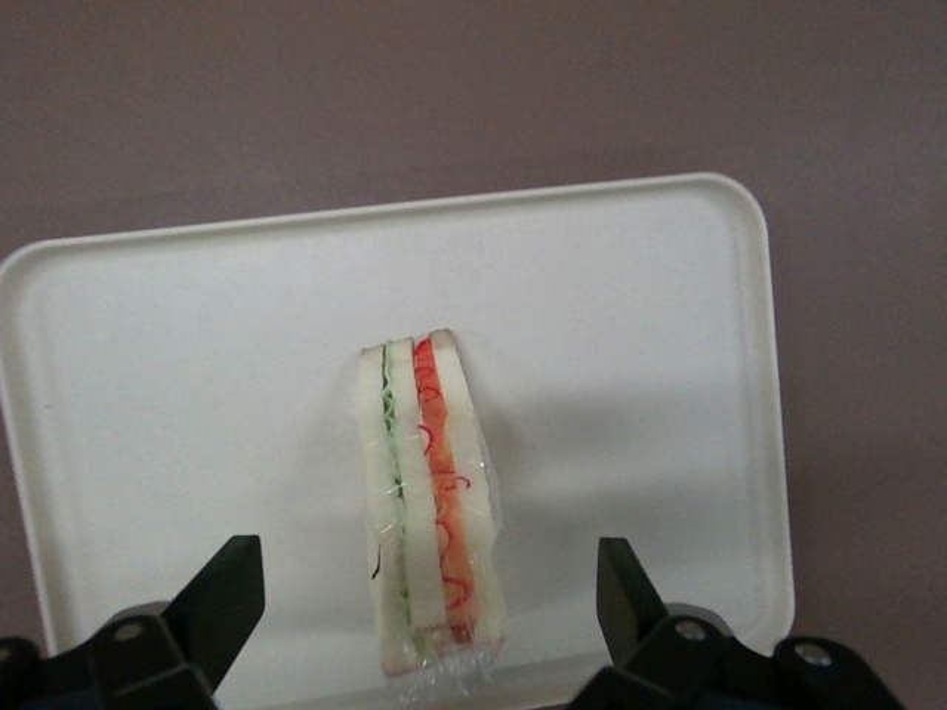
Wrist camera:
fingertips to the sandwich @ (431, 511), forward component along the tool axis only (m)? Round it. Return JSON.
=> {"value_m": 0.06}
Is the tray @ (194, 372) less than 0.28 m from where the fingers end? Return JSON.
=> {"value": true}
